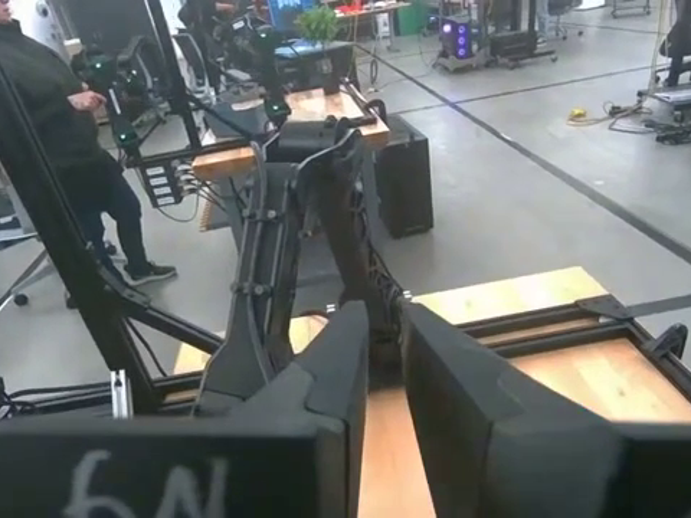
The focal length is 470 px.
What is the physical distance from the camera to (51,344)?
8.070ft

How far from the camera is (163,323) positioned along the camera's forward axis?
0.638 m

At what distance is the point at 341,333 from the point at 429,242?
8.829ft

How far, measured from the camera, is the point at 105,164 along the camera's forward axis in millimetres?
2172

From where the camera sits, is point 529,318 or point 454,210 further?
point 454,210

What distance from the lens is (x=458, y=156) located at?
3.888 meters

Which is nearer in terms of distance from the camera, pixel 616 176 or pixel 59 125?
pixel 59 125

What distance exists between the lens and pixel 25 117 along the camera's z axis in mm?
483

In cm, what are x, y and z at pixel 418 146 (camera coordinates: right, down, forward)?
(39.6, -61.9, 255.2)

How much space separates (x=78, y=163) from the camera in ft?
6.702

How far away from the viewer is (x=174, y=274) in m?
2.810

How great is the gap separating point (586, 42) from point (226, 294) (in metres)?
5.568

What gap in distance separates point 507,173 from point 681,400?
3.034 m

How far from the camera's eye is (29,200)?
50.7cm

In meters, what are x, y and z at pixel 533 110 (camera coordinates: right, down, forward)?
(1.822, -1.448, 4.535)

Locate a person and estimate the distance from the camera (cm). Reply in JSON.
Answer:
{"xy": [49, 107], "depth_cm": 187.8}

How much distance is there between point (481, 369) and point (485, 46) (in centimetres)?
605.8

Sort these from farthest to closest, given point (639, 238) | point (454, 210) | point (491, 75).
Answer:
point (491, 75), point (454, 210), point (639, 238)
